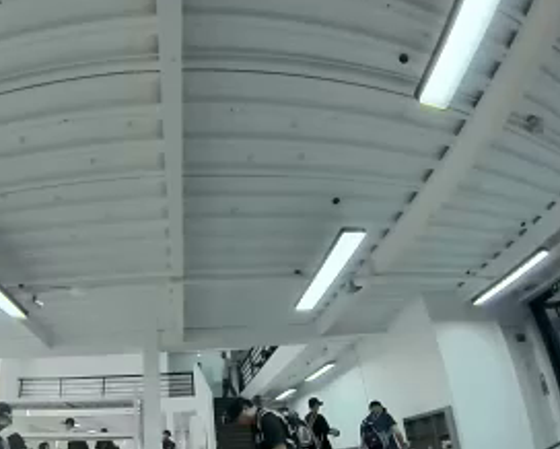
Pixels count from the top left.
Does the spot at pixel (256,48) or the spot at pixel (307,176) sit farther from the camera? It's the spot at pixel (307,176).
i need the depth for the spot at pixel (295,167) About 2.37 meters from the camera.
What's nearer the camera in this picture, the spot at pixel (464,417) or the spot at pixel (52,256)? the spot at pixel (52,256)
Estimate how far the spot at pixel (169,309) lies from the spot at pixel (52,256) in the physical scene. The distance is about 1.50 meters.
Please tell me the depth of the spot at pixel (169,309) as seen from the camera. Approximately 3.34 meters.
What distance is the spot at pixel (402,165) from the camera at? Its depth is about 2.57 meters.
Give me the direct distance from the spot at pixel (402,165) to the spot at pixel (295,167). approx 0.86 meters
